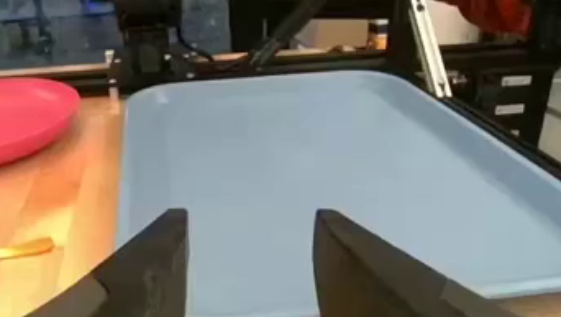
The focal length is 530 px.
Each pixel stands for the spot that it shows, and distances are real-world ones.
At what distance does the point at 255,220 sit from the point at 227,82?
0.298m

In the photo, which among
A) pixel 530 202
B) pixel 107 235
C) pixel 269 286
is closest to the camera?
pixel 269 286

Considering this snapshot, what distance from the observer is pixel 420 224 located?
43.0cm

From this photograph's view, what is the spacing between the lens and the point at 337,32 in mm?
1030

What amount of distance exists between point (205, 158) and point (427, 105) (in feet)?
0.839

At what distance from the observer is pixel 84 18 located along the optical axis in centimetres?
335.6

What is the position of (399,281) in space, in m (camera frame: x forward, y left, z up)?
(0.075, -0.016, -0.016)

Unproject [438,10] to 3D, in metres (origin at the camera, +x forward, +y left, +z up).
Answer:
(0.949, -0.266, 0.254)

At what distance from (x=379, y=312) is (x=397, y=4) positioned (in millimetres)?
752

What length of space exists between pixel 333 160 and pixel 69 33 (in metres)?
3.274

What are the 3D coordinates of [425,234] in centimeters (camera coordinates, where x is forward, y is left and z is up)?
(41.8, -10.6, -5.6)

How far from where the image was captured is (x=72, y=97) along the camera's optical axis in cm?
59.6

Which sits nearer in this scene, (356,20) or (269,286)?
(269,286)

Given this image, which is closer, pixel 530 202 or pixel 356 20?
pixel 530 202

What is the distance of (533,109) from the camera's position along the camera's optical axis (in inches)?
33.33

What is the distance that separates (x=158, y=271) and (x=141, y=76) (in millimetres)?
665

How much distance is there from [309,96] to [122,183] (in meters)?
0.323

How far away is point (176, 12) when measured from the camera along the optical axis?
684mm

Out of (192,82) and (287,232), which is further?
(192,82)

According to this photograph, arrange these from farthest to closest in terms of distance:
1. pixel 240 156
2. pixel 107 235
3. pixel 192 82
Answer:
1. pixel 192 82
2. pixel 240 156
3. pixel 107 235

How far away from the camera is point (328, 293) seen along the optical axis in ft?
0.312

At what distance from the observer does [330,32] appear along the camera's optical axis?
102.6cm

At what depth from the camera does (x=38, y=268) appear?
0.365 metres
